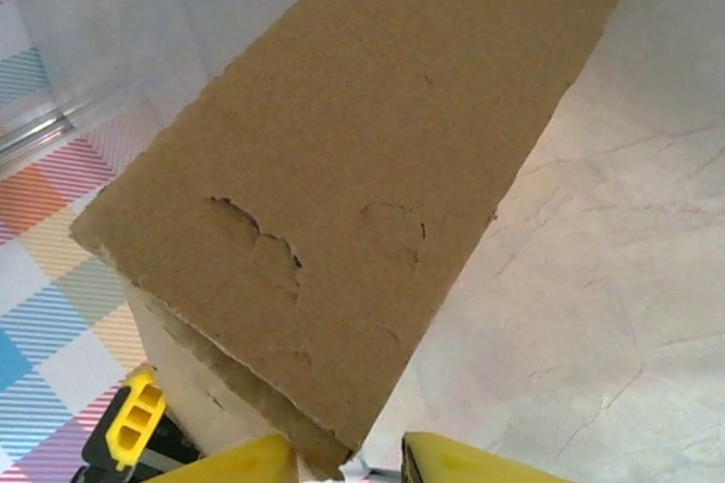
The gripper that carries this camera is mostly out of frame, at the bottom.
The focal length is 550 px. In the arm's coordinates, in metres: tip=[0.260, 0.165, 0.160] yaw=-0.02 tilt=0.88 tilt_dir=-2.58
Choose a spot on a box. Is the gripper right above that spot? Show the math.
Box: pixel (362, 152)
Going straight down, the gripper lands at: (719, 81)
Offset right in the picture: about -0.029 m
Offset up in the picture: about 0.030 m (measured parallel to the ground, though from here the point appears below the landing spot)
Picture right, in the arm's axes = (cos(yaw), sin(yaw)) = (cos(-0.02), sin(-0.02)) = (1.000, -0.020)
Picture up, in the arm's axes = (-sin(yaw), cos(yaw)) = (0.020, 1.000)
Move = offset right * picture right + offset up * picture up = -0.029 * (1.000, -0.020) + 0.030 * (0.020, 1.000) = (-0.028, 0.031) m
Goal = tip + move = (0.260, 0.165) + (-0.028, 0.031) = (0.232, 0.196) m
Distance to move = sqrt((-0.028)^2 + 0.031^2) = 0.042 m
Lined up (within 0.02 m)? 0.042 >= 0.02, so no
